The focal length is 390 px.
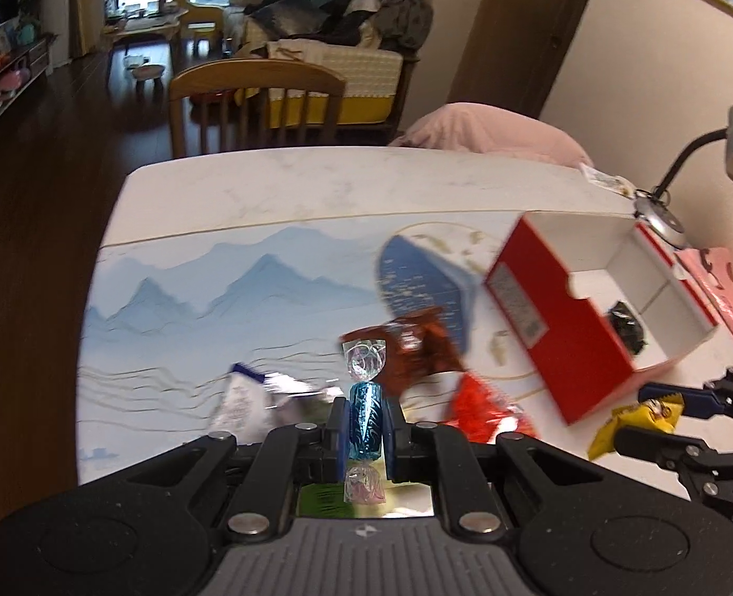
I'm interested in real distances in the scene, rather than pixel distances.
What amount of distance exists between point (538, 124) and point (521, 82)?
1.867m

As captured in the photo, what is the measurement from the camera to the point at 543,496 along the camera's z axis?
0.062 meters

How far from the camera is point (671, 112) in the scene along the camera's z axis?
0.799 m

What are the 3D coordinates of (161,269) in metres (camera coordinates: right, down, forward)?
(-0.217, -0.032, 0.380)

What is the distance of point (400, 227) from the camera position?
51.0 centimetres

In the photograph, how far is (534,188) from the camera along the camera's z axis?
69.7cm

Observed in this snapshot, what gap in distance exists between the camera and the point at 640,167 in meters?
0.953

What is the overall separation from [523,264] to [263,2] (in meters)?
3.617

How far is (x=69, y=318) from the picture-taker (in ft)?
3.604

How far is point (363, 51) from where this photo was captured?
171.2 cm

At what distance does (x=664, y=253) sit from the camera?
45.5cm

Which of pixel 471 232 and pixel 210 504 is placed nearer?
pixel 210 504

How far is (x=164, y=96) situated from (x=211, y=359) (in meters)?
2.854

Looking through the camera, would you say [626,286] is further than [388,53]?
No

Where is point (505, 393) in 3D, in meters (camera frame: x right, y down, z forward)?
(0.139, 0.095, 0.372)

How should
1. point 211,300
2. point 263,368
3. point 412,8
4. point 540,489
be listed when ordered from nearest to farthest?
point 540,489, point 263,368, point 211,300, point 412,8

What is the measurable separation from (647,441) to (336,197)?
0.462 m

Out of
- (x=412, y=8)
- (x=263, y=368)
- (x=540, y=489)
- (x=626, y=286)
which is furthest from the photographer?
(x=412, y=8)

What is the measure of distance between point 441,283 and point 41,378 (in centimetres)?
125.6

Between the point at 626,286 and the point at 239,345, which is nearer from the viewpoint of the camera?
the point at 239,345

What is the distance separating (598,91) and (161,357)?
4.592 ft

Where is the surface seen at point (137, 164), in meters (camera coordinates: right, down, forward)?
(-1.197, -0.713, 1.741)

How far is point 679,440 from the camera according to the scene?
0.139m
